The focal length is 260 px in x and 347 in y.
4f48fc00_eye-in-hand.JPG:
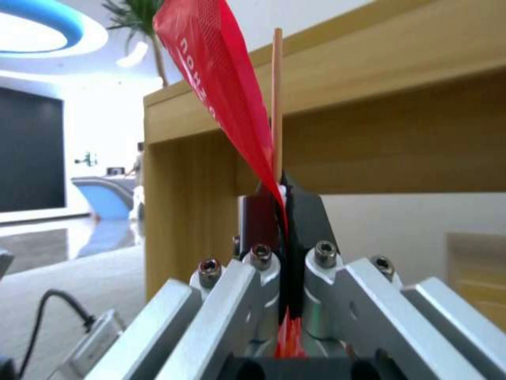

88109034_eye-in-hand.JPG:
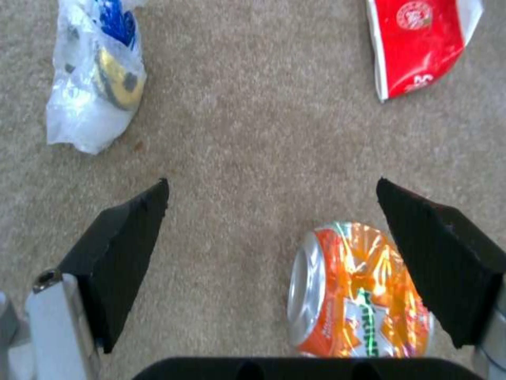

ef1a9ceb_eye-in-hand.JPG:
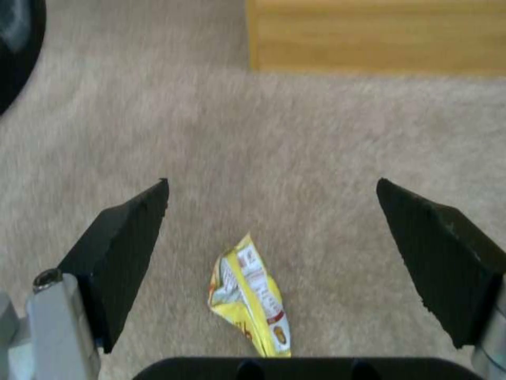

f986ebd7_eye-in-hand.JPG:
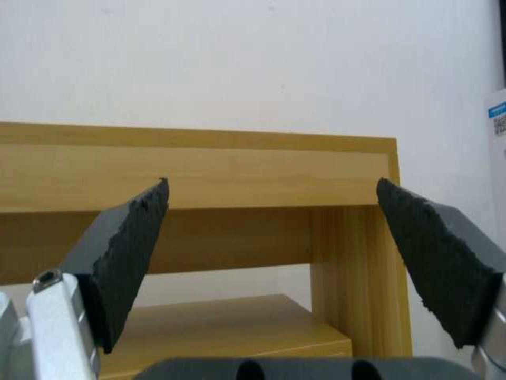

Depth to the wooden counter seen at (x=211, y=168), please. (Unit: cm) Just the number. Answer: 41.1
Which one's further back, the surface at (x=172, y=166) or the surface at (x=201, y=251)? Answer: surface at (x=201, y=251)
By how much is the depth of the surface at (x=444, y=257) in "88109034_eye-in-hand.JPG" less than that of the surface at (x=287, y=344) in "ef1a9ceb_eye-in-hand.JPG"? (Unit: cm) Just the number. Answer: 16.4
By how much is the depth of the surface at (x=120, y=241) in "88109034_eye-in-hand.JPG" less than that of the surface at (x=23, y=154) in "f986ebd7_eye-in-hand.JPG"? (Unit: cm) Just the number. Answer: 26.6
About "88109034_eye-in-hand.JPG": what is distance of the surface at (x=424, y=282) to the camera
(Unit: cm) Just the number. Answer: 9.4
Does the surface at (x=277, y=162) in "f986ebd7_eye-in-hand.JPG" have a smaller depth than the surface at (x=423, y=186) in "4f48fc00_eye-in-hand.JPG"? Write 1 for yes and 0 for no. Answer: 1
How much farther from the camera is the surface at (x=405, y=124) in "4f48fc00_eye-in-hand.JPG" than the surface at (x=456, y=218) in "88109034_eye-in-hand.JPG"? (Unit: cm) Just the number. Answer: 48.8
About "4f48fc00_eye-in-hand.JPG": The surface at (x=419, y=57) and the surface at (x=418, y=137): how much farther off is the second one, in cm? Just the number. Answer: 26.9
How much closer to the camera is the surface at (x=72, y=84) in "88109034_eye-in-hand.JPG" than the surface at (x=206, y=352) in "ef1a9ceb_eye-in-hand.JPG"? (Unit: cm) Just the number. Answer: 4.3
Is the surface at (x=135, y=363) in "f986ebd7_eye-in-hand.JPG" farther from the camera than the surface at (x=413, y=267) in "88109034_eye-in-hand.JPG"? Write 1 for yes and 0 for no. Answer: 1
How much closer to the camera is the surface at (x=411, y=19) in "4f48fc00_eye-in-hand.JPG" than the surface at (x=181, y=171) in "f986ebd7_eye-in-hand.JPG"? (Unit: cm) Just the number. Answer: 9.6
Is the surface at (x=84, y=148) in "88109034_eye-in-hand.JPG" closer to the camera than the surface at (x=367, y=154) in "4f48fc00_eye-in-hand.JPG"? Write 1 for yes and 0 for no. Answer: 1
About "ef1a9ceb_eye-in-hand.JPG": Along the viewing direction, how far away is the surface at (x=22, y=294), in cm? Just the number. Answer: 30.2
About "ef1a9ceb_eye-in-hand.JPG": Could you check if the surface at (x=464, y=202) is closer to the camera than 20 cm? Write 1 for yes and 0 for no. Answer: 0
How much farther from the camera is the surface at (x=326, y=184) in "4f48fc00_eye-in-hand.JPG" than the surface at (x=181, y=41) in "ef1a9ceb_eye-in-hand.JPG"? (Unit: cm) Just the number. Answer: 18.0
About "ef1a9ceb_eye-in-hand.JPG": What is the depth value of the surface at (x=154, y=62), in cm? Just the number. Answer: 49.6
